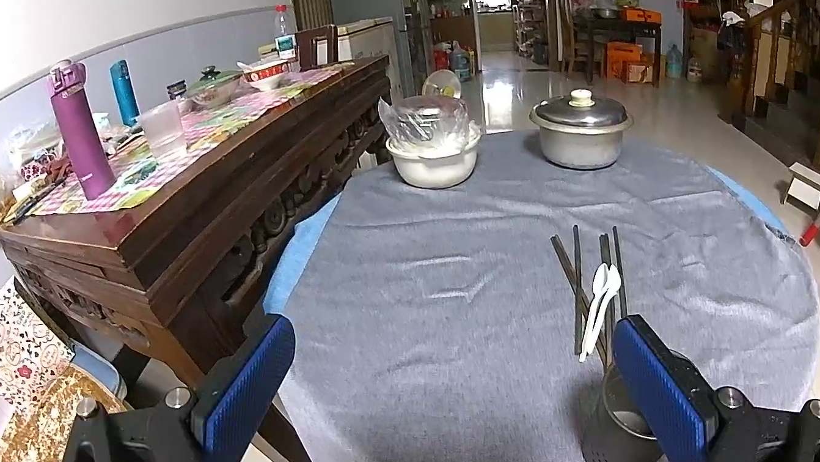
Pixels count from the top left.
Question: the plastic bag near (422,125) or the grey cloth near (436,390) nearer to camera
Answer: It looks like the grey cloth is nearer.

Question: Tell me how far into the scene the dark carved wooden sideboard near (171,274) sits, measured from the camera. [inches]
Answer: Depth: 13.1 inches.

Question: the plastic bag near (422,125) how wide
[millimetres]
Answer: I'd put it at 155 millimetres.

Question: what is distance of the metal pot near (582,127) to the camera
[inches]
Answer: Somewhere near 26.4 inches.

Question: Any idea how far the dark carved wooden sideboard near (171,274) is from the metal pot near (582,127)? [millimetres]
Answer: That's roughly 695 millimetres.

